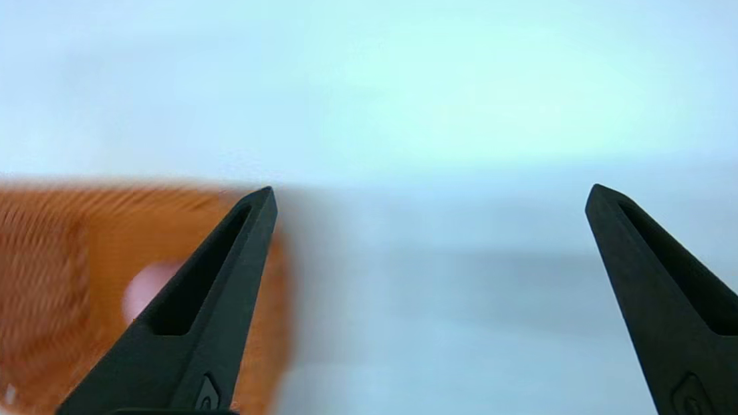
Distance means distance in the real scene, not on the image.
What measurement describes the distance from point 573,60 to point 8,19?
1.775 ft

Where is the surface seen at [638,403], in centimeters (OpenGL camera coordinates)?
(17.4, -12.7, -26.5)

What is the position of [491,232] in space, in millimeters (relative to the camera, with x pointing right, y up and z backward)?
(84, -17, -293)

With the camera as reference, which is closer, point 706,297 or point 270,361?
point 706,297

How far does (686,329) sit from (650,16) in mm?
239

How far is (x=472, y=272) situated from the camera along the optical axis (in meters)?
0.300

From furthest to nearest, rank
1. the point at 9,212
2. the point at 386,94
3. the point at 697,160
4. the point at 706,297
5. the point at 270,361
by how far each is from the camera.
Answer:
the point at 9,212
the point at 270,361
the point at 386,94
the point at 697,160
the point at 706,297

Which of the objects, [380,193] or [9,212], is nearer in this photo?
[380,193]

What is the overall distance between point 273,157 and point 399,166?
4.27 inches

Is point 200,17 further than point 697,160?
Yes

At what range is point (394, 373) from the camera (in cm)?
33.1

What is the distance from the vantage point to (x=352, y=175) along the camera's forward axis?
1.080ft

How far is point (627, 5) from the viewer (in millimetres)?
250

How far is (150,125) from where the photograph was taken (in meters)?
0.404

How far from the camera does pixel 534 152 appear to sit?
0.910ft

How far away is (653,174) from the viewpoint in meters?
0.252

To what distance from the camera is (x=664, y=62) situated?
24.5cm

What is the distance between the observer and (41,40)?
1.471 ft

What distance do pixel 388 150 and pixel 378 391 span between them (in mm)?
189

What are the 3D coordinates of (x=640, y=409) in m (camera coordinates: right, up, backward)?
(0.176, -0.131, -0.265)

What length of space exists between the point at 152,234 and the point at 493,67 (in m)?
0.328

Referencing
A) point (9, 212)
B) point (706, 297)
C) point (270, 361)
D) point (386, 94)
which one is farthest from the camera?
point (9, 212)

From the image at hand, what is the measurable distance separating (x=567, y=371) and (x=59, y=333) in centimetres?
44.1
